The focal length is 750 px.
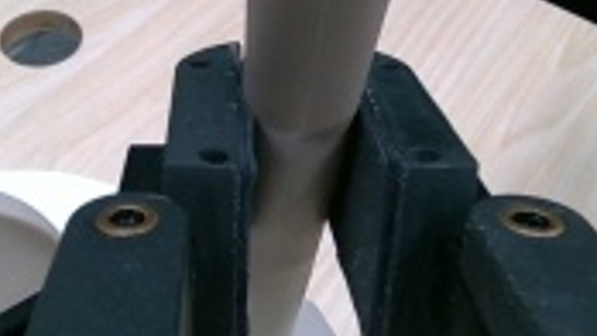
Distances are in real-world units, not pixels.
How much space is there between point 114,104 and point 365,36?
0.35 m

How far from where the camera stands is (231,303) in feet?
0.29

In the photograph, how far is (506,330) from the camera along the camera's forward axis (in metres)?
0.07

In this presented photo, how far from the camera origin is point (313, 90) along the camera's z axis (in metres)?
0.09

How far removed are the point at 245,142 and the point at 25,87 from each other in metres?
0.36

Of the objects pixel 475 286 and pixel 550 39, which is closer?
pixel 475 286

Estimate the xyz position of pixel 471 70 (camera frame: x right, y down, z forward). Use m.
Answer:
(0.107, -0.062, 0.474)

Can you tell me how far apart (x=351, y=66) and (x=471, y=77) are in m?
0.40

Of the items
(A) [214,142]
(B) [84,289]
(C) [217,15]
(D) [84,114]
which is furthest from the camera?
(C) [217,15]

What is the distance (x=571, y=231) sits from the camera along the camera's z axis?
0.08 m

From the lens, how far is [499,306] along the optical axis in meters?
0.07

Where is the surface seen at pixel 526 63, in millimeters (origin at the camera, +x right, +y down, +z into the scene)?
(145, -68, 486)

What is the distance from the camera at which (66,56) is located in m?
0.44

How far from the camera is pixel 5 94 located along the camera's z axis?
1.332 feet

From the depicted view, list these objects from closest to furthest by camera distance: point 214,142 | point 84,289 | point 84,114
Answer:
1. point 84,289
2. point 214,142
3. point 84,114

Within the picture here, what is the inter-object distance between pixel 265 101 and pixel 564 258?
0.128ft

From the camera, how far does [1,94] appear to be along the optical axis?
0.41 metres

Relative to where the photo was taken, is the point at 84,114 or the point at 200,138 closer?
the point at 200,138

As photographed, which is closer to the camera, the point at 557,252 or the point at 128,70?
the point at 557,252

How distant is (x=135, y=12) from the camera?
0.46 metres

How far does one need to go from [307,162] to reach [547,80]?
1.351ft

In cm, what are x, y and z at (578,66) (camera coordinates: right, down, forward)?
(17.8, -6.6, 49.0)

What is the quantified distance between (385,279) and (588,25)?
0.48 metres
